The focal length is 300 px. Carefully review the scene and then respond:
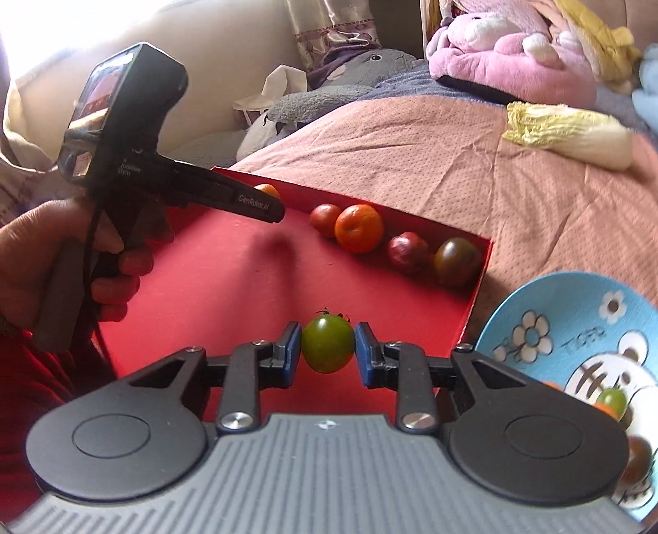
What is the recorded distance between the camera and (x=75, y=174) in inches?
4.62

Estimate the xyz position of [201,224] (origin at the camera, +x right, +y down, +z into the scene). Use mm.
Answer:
(-148, -38, 335)

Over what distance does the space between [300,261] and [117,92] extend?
0.200 m

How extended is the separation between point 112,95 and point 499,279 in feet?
0.938

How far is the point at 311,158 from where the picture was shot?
396mm

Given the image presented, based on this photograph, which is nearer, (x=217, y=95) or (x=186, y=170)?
(x=186, y=170)

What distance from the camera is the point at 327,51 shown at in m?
1.184

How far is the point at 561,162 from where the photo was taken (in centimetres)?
30.7

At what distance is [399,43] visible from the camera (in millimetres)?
1266

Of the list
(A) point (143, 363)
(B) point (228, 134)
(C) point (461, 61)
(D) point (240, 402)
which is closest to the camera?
(D) point (240, 402)

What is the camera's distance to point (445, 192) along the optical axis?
0.307 metres

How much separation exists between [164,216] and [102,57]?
1.141 metres

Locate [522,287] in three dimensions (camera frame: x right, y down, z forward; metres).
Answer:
(0.135, 0.021, 0.182)

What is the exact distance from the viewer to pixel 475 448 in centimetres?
4.5

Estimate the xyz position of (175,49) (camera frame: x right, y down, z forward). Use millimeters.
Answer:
(-621, -846, 921)

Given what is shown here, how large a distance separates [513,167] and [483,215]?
115mm

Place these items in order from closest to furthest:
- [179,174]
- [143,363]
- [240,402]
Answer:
[240,402], [179,174], [143,363]

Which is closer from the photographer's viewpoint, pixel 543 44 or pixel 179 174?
pixel 179 174

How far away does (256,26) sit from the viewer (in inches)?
44.11

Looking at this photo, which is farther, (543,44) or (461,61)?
(461,61)

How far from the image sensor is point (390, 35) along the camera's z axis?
1.235 m

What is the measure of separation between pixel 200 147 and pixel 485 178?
102.4 centimetres

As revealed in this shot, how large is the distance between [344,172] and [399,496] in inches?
14.03
